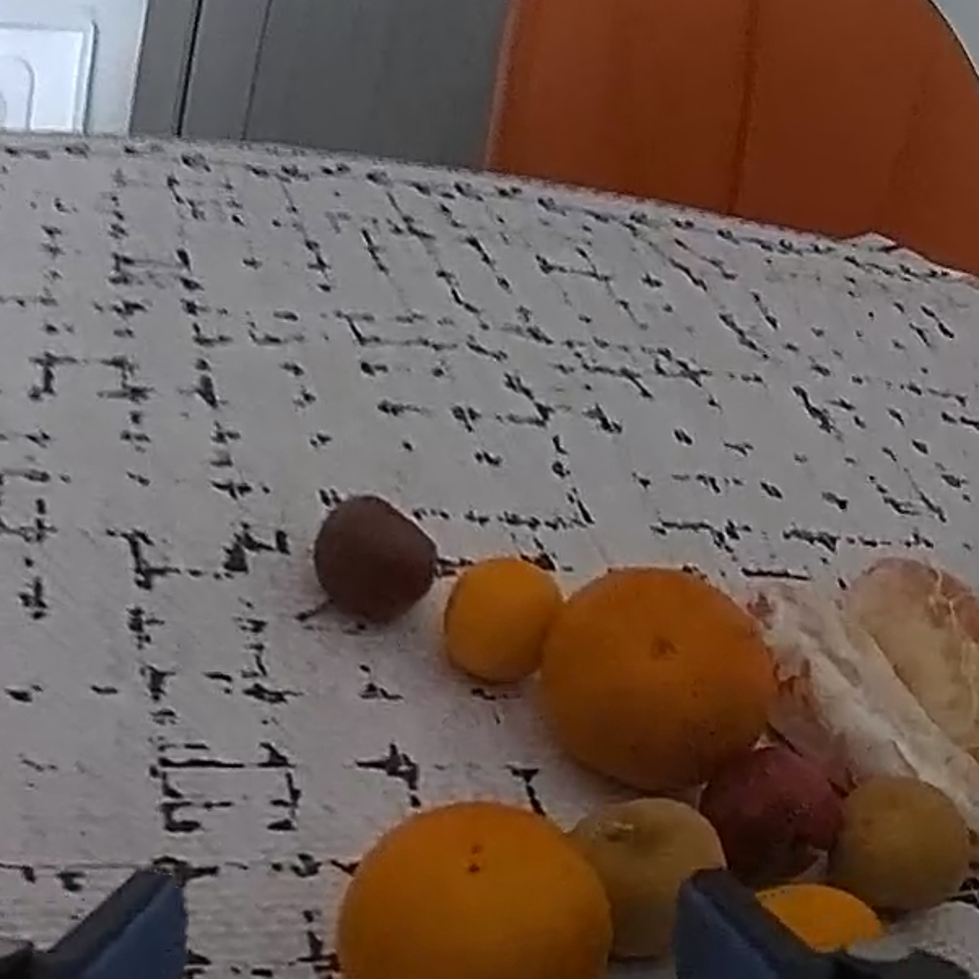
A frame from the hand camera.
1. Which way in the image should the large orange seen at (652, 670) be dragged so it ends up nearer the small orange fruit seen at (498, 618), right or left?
Left
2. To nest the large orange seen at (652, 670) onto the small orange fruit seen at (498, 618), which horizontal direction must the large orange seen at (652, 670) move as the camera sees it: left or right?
Left
